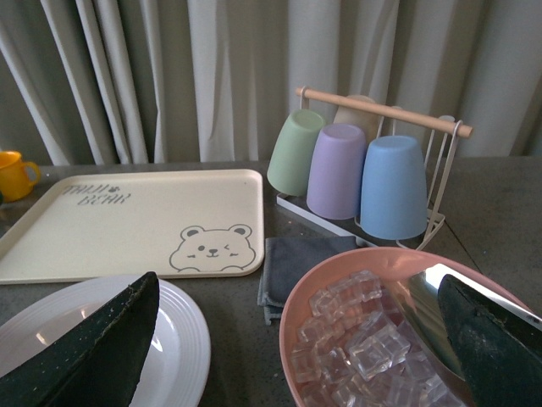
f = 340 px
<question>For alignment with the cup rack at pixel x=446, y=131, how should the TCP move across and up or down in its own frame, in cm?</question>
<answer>Right: 19 centimetres, down: 5 centimetres</answer>
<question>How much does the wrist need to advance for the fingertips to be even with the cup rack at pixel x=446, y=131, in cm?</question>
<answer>~30 centimetres</answer>
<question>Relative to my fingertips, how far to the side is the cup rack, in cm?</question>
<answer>Right: 19 centimetres</answer>
